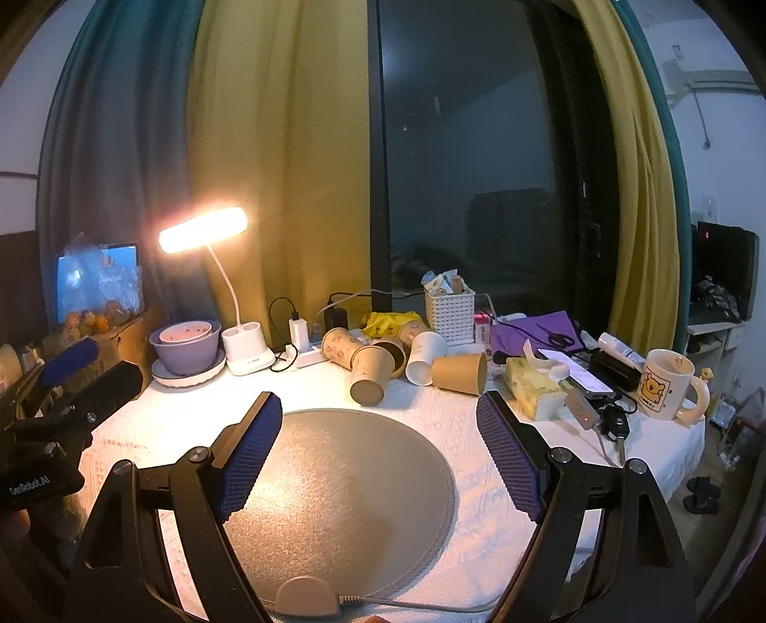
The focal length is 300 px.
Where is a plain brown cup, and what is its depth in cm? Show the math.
Location: (459, 374)
Edges: (459, 354), (459, 393)
Span in the image = 393 − 354 = 39 px
True span ≈ 6.0 cm
Distance from the camera = focal length × true span ÷ span in the image = 300 × 6.0 ÷ 39 = 46.2 cm
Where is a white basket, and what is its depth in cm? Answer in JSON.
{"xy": [450, 316], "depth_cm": 61.7}
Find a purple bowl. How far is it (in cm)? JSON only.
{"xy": [187, 349], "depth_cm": 46.4}
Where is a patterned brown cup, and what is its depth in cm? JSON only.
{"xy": [371, 374], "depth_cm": 43.1}
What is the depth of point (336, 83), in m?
0.448
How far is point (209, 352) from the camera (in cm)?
51.1
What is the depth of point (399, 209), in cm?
76.1
